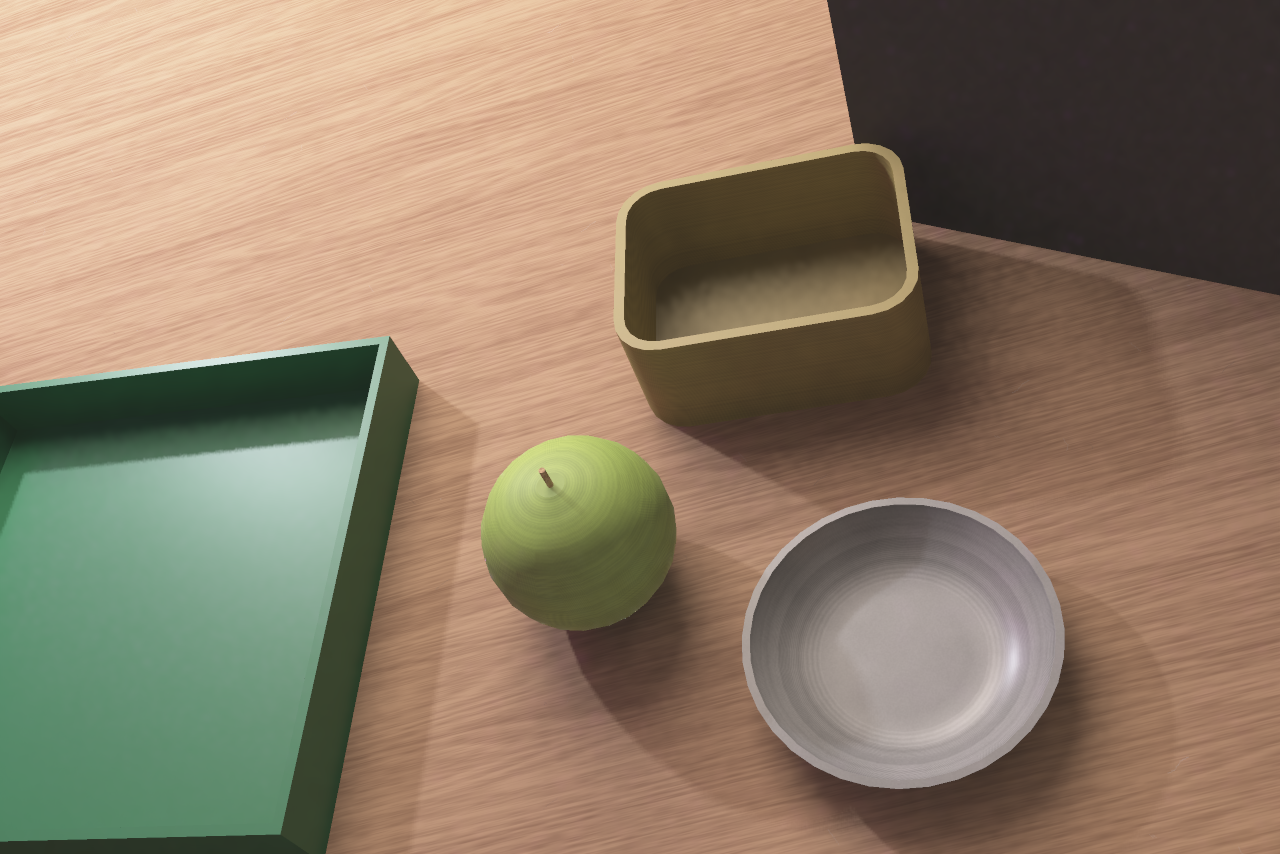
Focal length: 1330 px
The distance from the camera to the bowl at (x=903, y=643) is forty-nine centimetres.
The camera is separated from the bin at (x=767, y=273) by sixty-two centimetres.
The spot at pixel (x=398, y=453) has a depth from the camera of sixty-one centimetres.
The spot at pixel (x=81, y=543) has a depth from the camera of sixty-four centimetres.
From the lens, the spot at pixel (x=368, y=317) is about sixty-eight centimetres away.
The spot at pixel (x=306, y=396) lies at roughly sixty-five centimetres from the camera.
